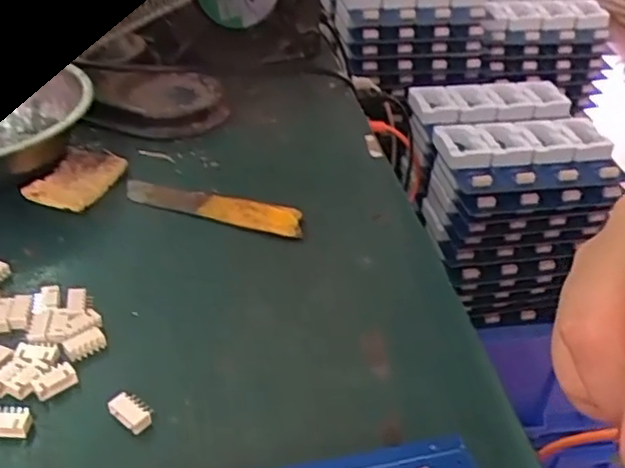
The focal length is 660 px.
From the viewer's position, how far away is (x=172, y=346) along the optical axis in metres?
0.274

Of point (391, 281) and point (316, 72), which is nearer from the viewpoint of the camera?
point (391, 281)

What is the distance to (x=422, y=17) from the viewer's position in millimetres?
747

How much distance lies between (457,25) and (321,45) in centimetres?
30.9

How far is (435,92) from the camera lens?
2.385ft

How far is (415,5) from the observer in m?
0.759

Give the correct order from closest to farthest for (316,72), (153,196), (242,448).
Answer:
1. (242,448)
2. (153,196)
3. (316,72)

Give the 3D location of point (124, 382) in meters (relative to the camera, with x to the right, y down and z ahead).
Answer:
(-0.073, 0.058, 0.256)

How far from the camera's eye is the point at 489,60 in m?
0.792

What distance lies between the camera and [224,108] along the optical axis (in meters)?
0.433

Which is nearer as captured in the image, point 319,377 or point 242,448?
point 242,448

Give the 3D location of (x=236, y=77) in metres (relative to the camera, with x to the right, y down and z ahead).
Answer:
(-0.054, -0.112, 0.471)

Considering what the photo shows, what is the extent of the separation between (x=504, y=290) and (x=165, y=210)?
0.437 m

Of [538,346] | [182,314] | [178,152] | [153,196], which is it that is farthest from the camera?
[538,346]

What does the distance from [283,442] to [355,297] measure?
0.081 meters

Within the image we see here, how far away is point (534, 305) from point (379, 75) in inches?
12.21

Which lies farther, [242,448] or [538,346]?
[538,346]

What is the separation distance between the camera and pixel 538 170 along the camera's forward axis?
2.030 ft

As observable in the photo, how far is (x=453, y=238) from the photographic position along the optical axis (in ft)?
2.186

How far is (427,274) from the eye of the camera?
0.990 ft

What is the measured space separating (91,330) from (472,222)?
0.431 meters

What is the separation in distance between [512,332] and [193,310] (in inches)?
19.85

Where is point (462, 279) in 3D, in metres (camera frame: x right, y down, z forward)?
(0.151, 0.046, 0.668)
